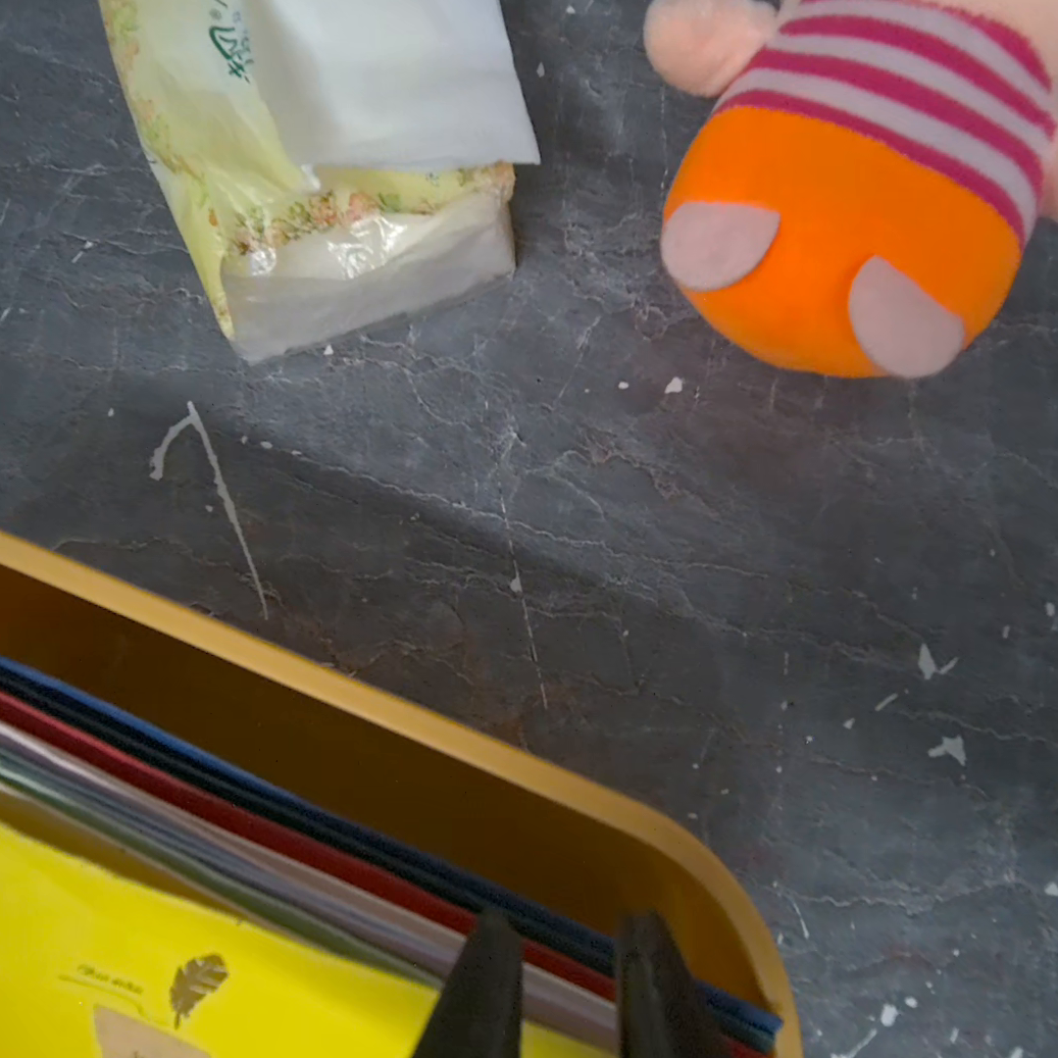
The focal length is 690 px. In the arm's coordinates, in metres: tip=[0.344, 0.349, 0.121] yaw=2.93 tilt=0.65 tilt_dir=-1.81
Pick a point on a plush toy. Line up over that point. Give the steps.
Plush toy: at (884, 155)
Where the gripper would land: (581, 809)
Offset right in the image ≈ 0.069 m
Offset up in the image ≈ 0.146 m
Image right, in the arm's axes = (cos(yaw), sin(yaw)) = (cos(2.93), sin(2.93)) = (-0.978, 0.210)
Image up, in the arm's axes = (-sin(yaw), cos(yaw)) = (-0.210, -0.978)
Move = offset right × image right + offset up × image up = 0.069 × (-0.978, 0.210) + 0.146 × (-0.210, -0.978) = (-0.098, -0.128) m
Goal = tip + move = (0.344, 0.349) + (-0.098, -0.128) = (0.246, 0.221) m
Length of the move = √((-0.098)² + (-0.128)²) = 0.161 m
Lined up already (within 0.02 m)? 0.161 ≥ 0.02, so no
